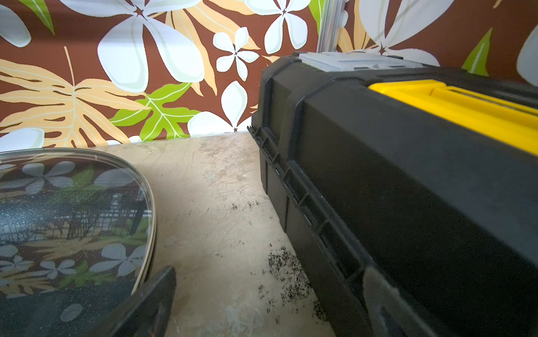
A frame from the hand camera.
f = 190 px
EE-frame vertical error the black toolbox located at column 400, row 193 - up: 0.040 m
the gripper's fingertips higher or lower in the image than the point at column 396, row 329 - higher
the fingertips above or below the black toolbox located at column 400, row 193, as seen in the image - below
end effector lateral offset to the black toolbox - right: 0.060 m
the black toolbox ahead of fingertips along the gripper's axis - 0.010 m
